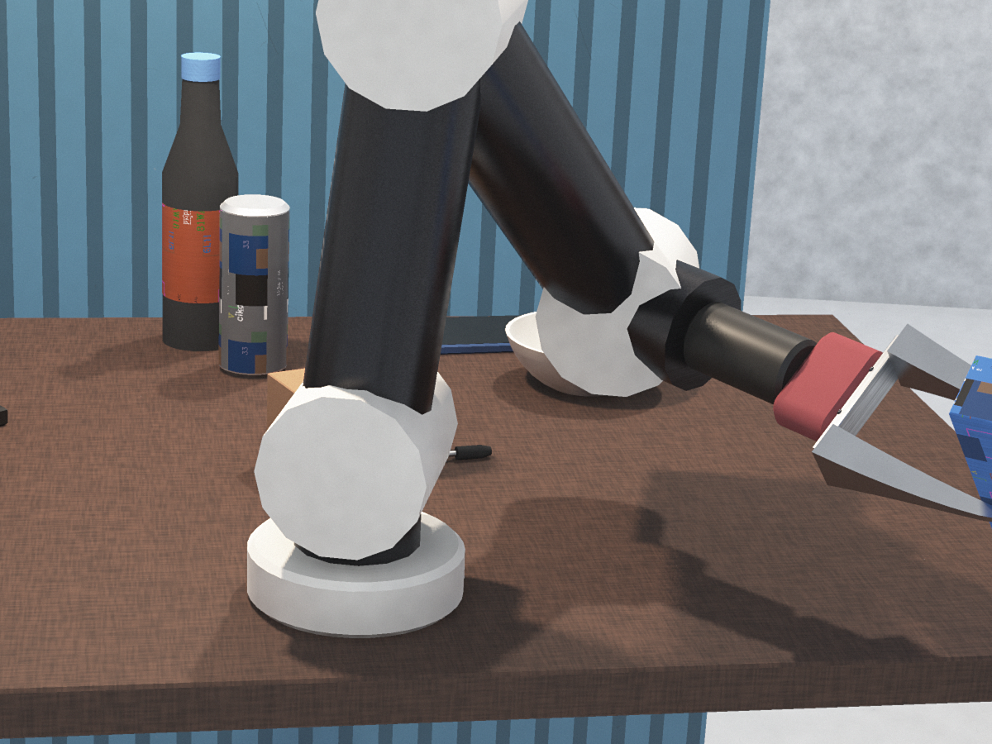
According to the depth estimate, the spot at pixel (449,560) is 1.25 metres from the camera.
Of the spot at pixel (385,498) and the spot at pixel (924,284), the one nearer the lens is the spot at pixel (385,498).
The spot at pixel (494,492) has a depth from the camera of 1.45 metres.
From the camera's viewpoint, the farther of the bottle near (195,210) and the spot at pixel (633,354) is the bottle near (195,210).
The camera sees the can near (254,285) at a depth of 1.62 metres.
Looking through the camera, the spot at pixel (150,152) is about 2.04 metres away.
